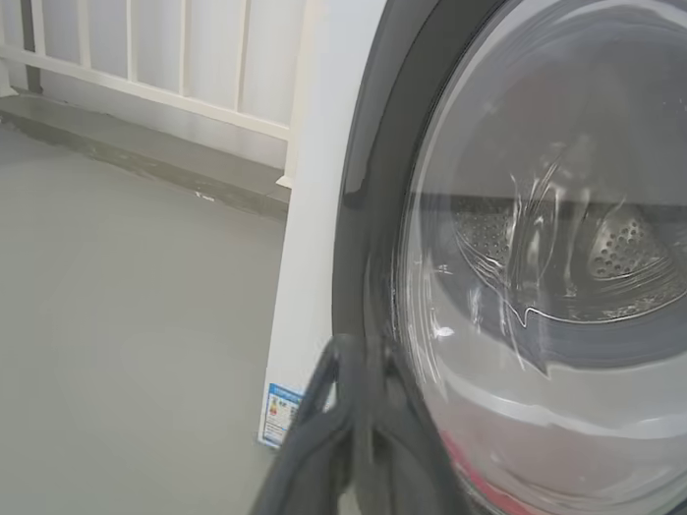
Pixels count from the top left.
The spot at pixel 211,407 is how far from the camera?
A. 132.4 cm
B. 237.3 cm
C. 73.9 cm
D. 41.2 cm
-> C. 73.9 cm
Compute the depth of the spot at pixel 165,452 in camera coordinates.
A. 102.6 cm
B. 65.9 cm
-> B. 65.9 cm
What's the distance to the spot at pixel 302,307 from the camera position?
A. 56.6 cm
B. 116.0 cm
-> A. 56.6 cm
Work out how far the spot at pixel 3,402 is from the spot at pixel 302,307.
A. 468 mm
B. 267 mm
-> A. 468 mm
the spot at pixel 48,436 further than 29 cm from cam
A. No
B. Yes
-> B. Yes
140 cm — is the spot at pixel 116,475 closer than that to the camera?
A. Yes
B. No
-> A. Yes
